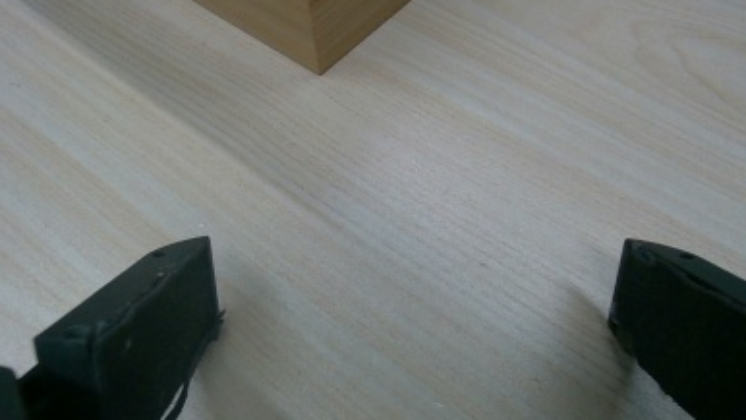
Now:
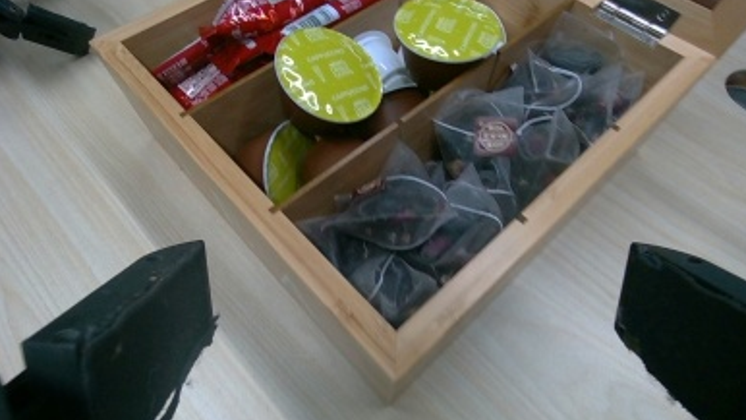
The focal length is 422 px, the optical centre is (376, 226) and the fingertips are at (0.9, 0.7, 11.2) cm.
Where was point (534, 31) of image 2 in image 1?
out of view
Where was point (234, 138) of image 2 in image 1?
out of view
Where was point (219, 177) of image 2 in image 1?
out of view
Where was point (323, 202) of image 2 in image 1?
out of view
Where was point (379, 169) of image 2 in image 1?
out of view
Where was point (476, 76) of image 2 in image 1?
out of view
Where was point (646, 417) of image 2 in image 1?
[690, 50]
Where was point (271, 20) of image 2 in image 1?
out of view
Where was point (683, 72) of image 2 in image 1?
out of view
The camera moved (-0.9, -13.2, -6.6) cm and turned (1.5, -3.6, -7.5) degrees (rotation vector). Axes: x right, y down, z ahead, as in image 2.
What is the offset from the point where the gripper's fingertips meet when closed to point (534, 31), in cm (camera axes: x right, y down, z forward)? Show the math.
In image 1: out of view, so can't triangulate
Depth by eye ~ 22.6 cm
Right of the camera = (x - centre x) * depth / focal length = (534 - 376) * 22.6 / 422 = 8.5 cm
Down from the camera = (y - centre y) * depth / focal length = (31 - 226) * 22.6 / 422 = -10.4 cm
Offset = (right, down, depth) - fingertips = (8.5, -10.4, 22.6) - (0.9, 0.7, 11.2) = (7.6, -11.1, 11.4) cm
Between the fingers? no
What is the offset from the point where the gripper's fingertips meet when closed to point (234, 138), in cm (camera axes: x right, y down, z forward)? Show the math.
In image 1: out of view, so can't triangulate
Depth by eye ~ 22.2 cm
Right of the camera = (x - centre x) * depth / focal length = (234 - 376) * 22.2 / 422 = -7.5 cm
Down from the camera = (y - centre y) * depth / focal length = (138 - 226) * 22.2 / 422 = -4.6 cm
Offset = (right, down, depth) - fingertips = (-7.5, -4.6, 22.2) - (0.9, 0.7, 11.2) = (-8.4, -5.3, 11.0) cm
Between the fingers? no
